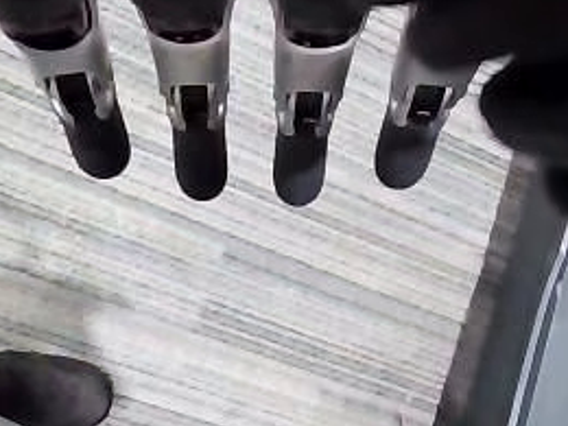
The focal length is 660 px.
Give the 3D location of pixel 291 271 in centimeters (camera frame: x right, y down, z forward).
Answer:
(0.7, 5.6, 62.3)

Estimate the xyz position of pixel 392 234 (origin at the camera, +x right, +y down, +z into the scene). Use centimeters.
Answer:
(10.7, 2.3, 66.1)

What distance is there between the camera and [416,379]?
25.04 inches

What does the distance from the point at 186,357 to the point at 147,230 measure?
117 mm

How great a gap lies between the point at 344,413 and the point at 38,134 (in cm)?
36.8

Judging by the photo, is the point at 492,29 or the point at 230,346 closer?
the point at 492,29

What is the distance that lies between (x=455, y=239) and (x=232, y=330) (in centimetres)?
25.0

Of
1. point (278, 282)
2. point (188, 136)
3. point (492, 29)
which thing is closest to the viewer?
point (492, 29)

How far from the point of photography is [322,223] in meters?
0.642

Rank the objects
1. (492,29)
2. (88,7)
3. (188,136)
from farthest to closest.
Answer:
(188,136), (88,7), (492,29)

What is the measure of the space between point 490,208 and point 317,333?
0.754 ft

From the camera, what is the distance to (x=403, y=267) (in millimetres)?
657

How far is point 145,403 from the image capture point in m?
0.558

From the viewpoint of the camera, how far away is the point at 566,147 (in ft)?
0.240

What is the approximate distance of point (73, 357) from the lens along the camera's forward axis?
1.803 ft

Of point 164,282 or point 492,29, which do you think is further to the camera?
point 164,282

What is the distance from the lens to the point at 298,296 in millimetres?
620

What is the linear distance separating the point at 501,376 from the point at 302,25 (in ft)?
1.666

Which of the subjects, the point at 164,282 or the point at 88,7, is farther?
the point at 164,282

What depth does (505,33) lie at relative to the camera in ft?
0.232

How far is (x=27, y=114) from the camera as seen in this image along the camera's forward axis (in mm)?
583

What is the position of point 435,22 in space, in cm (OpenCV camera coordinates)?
(1.6, -2.0, 7.7)

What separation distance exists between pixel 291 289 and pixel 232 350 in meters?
0.081
